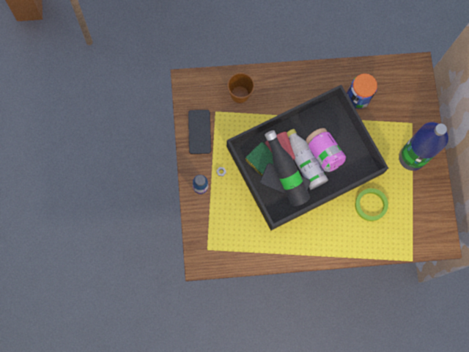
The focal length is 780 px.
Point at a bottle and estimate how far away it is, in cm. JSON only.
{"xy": [200, 184], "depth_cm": 230.4}
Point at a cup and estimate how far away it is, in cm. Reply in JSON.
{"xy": [240, 87], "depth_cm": 247.4}
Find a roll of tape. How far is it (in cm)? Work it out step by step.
Position in the image: (378, 194)
Edges: (355, 204), (388, 204)
Size in pixels = 388 - 355 = 33 px
Actual size ≈ 10.2 cm
Depth = focal length * actual size / size in pixels = 780 * 10.2 / 33 = 241.1 cm
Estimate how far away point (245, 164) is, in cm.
241.7
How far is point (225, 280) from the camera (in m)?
3.083
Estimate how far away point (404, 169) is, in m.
2.435
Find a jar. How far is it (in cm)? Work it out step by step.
Position in the image: (362, 90)
Edges: (353, 104), (371, 75)
Size in pixels = sqrt((371 - 353)^2 + (104 - 75)^2) = 34 px
Actual size ≈ 10.8 cm
Depth = focal length * actual size / size in pixels = 780 * 10.8 / 34 = 247.8 cm
